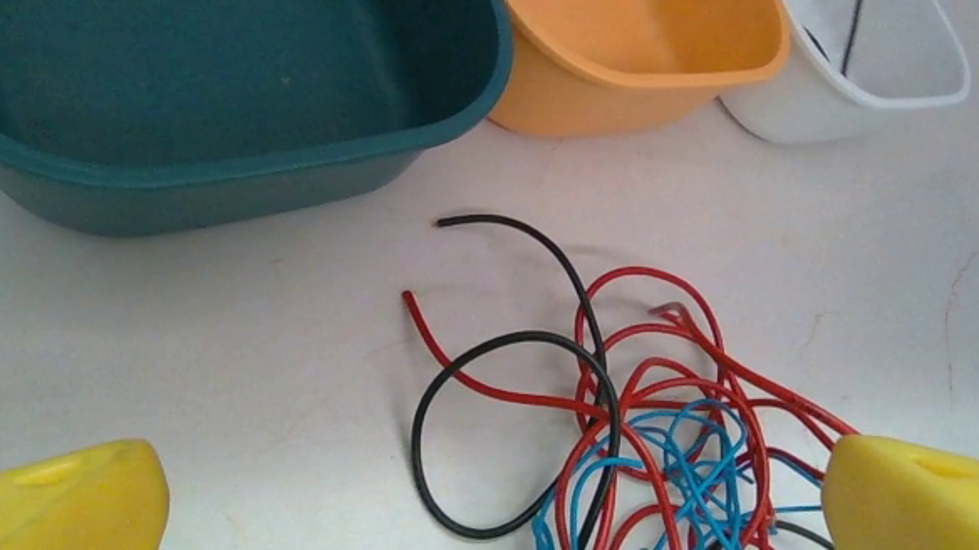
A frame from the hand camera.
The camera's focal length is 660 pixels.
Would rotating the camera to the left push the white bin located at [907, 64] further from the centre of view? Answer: yes
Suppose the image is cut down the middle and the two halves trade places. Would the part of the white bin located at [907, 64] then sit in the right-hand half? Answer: no
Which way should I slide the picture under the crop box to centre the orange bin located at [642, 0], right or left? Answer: left
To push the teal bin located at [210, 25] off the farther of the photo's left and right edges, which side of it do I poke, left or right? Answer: left
